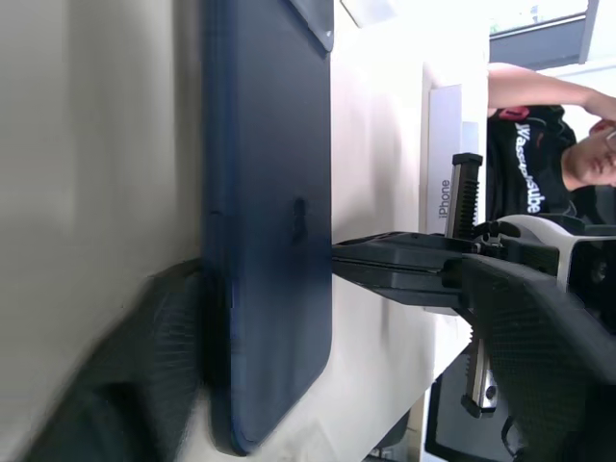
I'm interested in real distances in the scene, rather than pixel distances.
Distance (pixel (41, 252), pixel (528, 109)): 106.2 cm
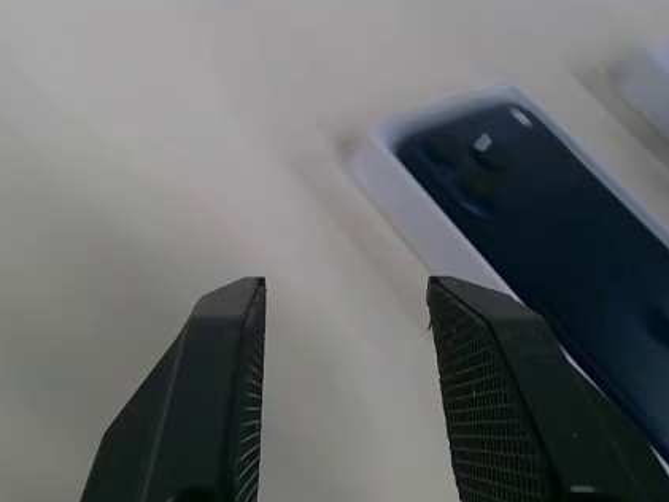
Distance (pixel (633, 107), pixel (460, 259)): 18.5 cm
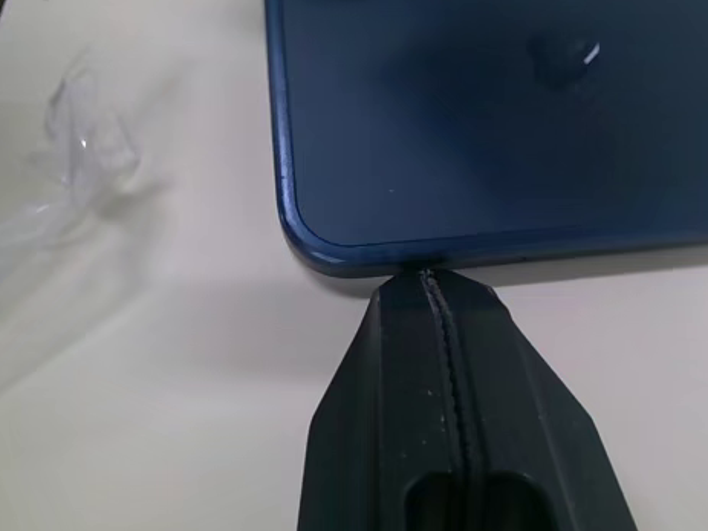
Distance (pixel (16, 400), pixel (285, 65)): 7.4 cm
